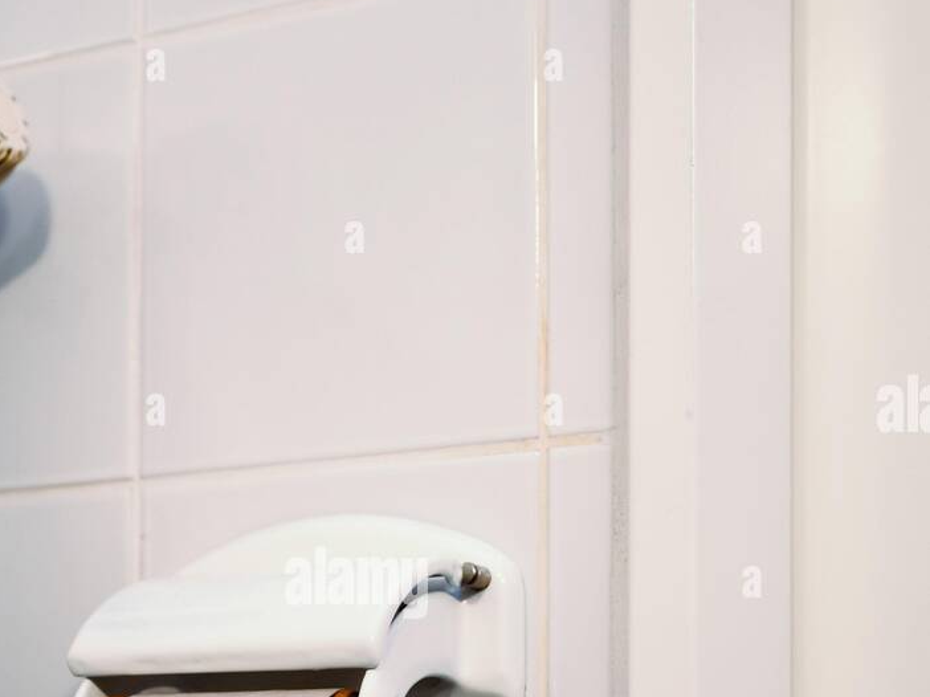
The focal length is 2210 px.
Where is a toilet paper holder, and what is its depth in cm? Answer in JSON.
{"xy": [322, 622], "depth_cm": 81.3}
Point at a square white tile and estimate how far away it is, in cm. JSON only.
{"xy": [343, 229], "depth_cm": 93.9}
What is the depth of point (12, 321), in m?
1.007
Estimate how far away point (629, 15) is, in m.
0.881
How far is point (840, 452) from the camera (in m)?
0.907
